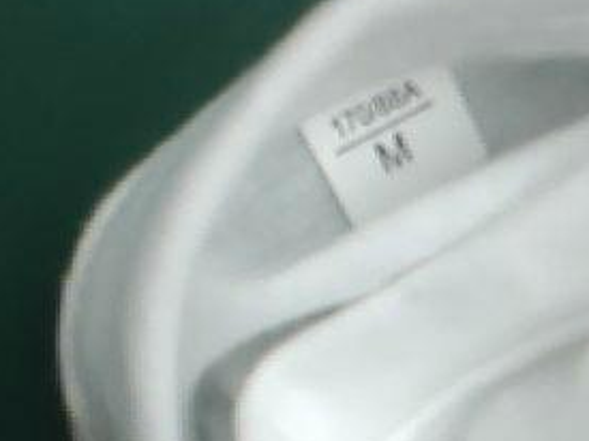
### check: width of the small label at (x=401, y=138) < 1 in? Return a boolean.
True

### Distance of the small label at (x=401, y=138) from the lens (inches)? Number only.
4.0

